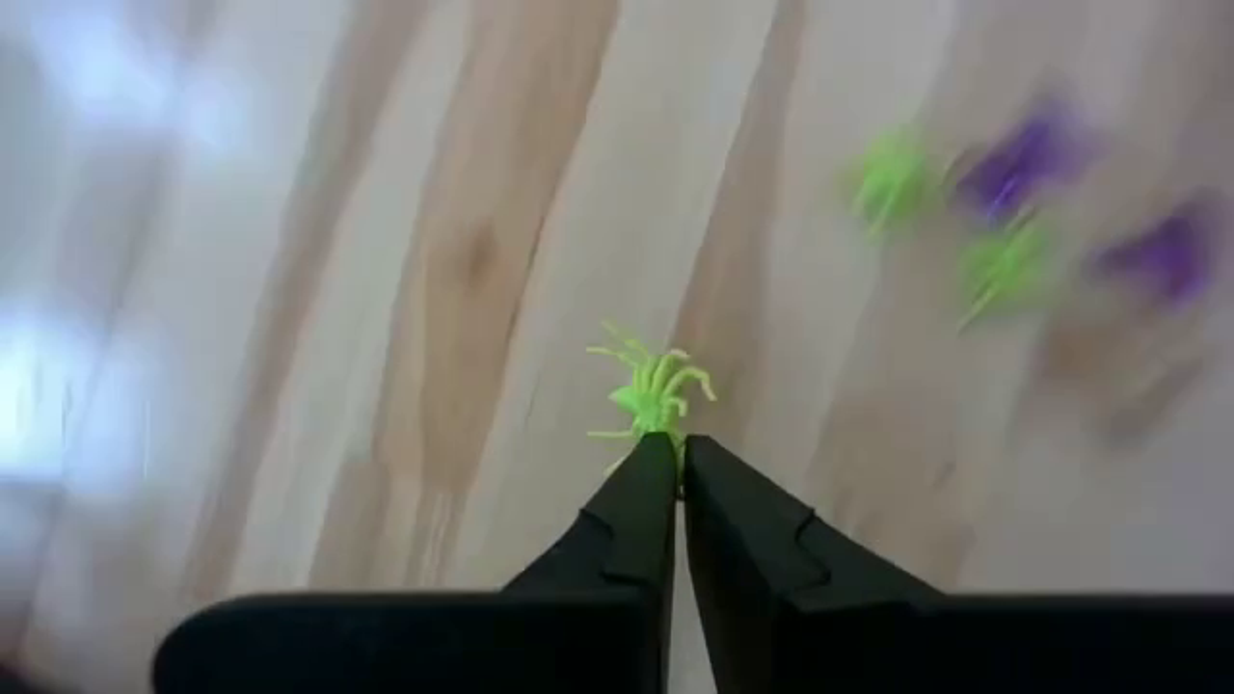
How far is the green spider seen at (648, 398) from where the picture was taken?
The camera is 17.4 cm from the green spider seen at (648, 398).
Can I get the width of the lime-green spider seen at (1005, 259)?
Close to 2.2 cm.
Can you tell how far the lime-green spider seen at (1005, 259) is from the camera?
It's about 16.0 cm away.
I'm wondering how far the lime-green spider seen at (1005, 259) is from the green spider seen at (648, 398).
Approximately 9.9 cm.
